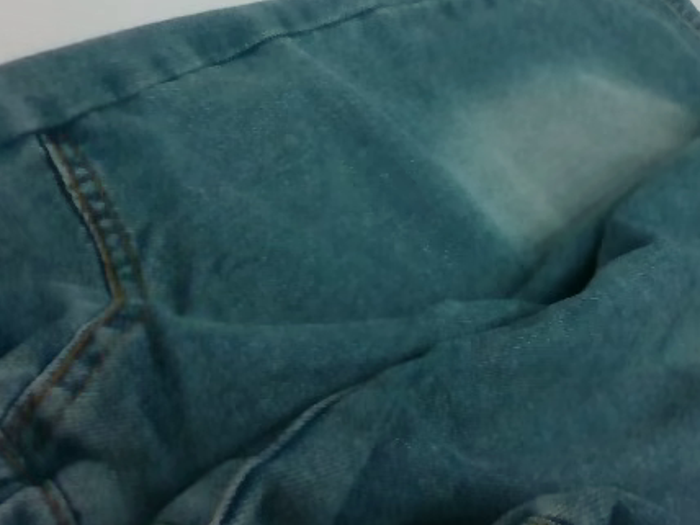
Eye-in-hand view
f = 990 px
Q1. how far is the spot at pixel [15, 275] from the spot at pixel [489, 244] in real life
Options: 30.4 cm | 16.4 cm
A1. 16.4 cm

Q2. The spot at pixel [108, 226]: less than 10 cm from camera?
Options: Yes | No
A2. No

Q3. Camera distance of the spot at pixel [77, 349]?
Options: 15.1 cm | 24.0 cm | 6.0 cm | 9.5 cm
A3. 24.0 cm

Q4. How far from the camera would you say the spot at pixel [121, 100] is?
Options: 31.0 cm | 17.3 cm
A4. 31.0 cm

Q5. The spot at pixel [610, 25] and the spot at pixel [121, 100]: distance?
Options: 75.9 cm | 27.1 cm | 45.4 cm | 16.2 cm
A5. 27.1 cm

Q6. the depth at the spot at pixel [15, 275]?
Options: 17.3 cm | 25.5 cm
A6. 25.5 cm

